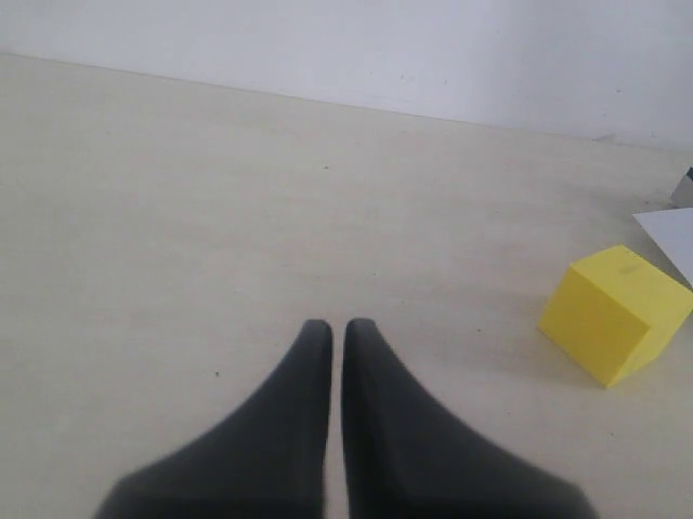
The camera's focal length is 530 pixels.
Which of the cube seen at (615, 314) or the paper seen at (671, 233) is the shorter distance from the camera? the cube
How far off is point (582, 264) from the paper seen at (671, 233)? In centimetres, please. 17.7 cm
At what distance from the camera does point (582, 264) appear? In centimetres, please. 35.5 cm
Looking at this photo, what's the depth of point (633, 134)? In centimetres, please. 68.5 cm
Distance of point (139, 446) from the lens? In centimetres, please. 27.5 cm
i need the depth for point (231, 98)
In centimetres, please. 64.2 cm
